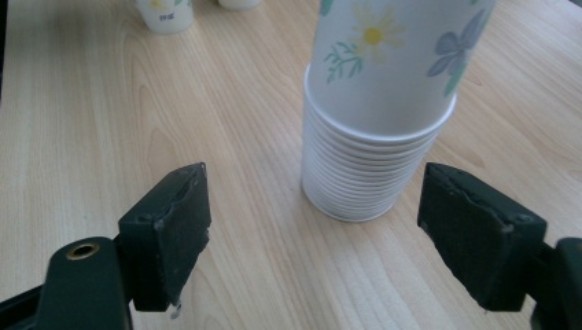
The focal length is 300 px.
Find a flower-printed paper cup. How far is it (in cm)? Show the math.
Pixel: (166, 14)
Edges: (143, 17), (192, 17)
Apparent size = 192 - 143 = 49 px
True size ≈ 5.0 cm
Depth = focal length × true size / apparent size = 300 × 5.0 / 49 = 30.6 cm
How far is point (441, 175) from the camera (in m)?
0.085
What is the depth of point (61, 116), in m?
0.265
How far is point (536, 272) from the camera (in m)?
0.063
